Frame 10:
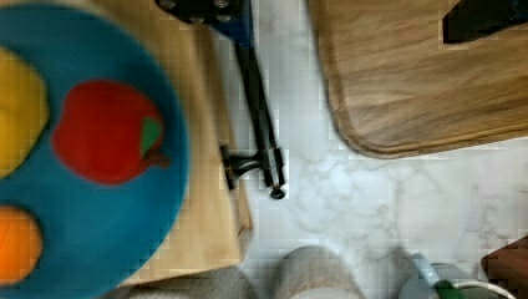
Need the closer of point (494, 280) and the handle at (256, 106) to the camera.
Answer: the handle at (256, 106)
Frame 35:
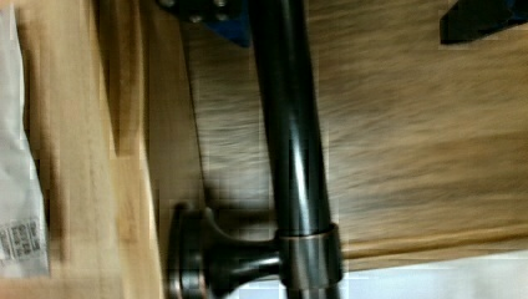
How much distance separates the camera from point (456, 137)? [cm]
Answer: 21.7 cm
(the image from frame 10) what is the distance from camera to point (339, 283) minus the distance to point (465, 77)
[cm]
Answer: -8.6 cm
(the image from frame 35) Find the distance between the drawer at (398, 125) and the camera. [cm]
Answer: 21.6 cm
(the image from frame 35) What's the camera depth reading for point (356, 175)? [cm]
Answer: 21.6 cm
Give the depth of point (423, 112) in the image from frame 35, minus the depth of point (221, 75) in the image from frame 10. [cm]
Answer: -23.3 cm
